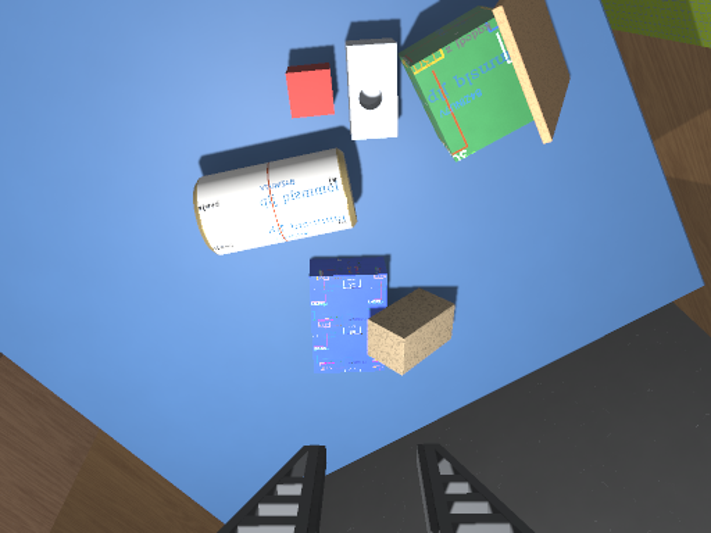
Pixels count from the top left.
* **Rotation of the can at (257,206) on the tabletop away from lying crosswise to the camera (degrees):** 11
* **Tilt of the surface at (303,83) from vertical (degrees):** 90
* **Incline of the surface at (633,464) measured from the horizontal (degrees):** 90
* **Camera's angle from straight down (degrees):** 29
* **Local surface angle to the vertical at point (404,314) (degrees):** 0
